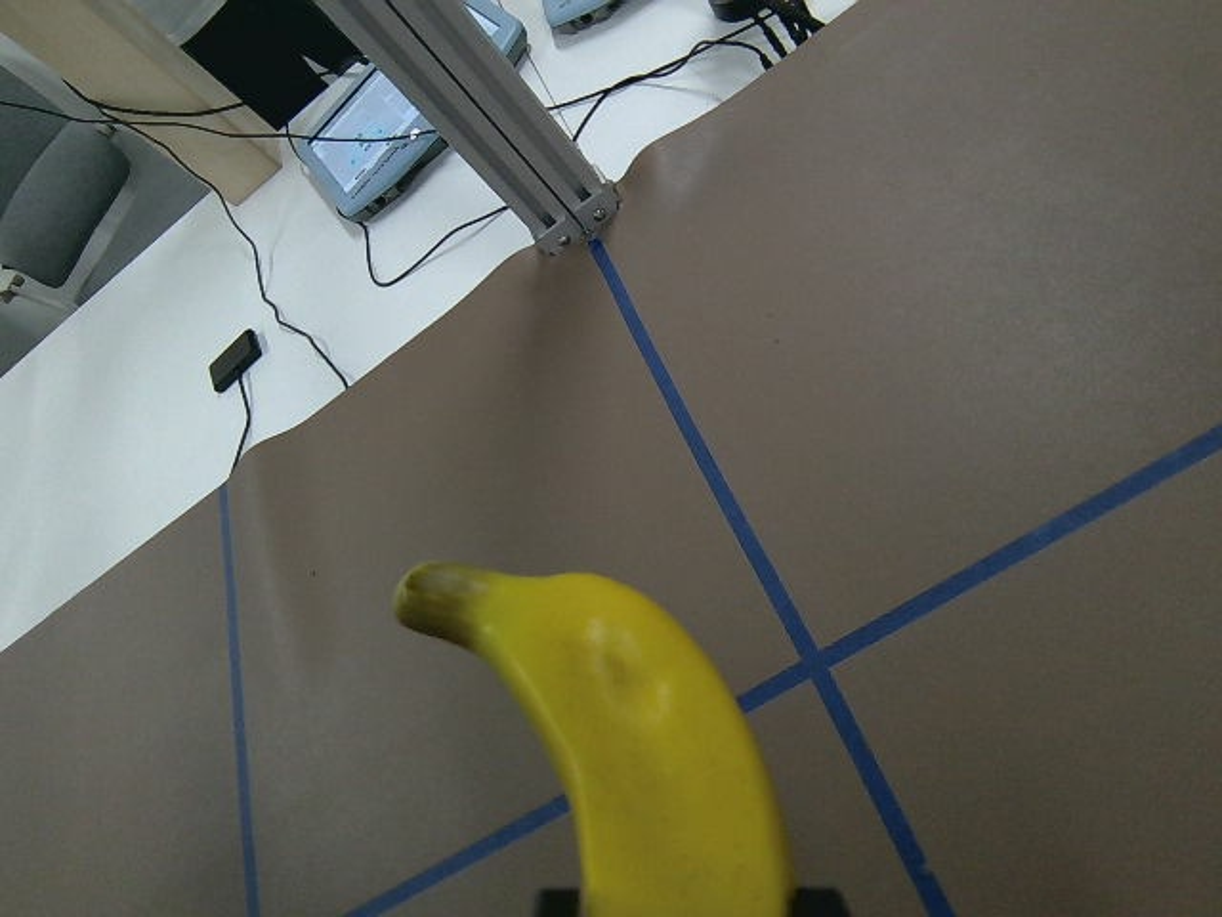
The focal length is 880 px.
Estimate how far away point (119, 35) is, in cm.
104.0
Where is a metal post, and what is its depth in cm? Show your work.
Pixel: (430, 48)
Edges: (442, 131), (511, 68)
Apparent size = sqrt((511 - 442)**2 + (131 - 68)**2) = 93 px
Actual size ~ 5.9 cm
Distance = focal length * actual size / apparent size = 880 * 5.9 / 93 = 55.8 cm
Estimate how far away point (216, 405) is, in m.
1.047
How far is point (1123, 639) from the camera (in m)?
0.380
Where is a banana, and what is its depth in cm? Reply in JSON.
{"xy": [638, 721], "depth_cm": 16.4}
